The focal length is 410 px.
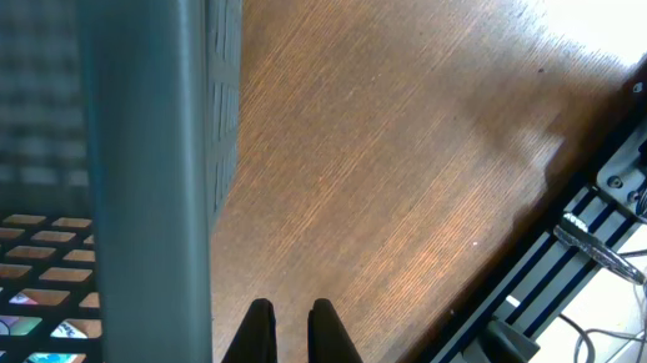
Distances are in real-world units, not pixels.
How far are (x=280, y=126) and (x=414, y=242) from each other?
149mm

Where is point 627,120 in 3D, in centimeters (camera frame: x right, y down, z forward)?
(24.1, -4.9, 32.7)

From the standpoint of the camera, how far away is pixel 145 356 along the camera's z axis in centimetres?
6.6

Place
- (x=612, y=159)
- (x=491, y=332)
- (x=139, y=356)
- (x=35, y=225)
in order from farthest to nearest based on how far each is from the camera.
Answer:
1. (x=491, y=332)
2. (x=612, y=159)
3. (x=35, y=225)
4. (x=139, y=356)

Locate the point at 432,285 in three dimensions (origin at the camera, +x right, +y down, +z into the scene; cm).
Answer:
(9.5, 9.0, 35.6)

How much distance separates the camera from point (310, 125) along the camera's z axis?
12.89 inches

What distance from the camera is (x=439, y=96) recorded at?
325 mm

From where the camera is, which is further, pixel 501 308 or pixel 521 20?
pixel 501 308

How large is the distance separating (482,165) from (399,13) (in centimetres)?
13.9

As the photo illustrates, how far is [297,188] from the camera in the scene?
337mm

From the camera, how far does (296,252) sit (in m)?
0.348

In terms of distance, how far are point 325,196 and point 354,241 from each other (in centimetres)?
4.6

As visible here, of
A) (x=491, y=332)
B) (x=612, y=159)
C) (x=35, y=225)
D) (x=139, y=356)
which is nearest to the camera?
(x=139, y=356)

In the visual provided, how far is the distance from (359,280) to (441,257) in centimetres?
7.3

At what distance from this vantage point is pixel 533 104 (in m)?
0.328

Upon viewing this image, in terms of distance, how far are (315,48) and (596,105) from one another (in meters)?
0.229

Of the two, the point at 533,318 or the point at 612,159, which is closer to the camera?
the point at 612,159

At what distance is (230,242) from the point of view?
345 millimetres

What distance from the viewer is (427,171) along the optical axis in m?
0.337

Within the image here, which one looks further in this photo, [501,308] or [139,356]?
[501,308]

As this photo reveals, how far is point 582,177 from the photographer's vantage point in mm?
330

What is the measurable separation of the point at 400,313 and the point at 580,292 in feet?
0.488

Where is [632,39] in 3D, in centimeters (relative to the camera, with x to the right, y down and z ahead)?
(24.0, -11.1, 31.9)
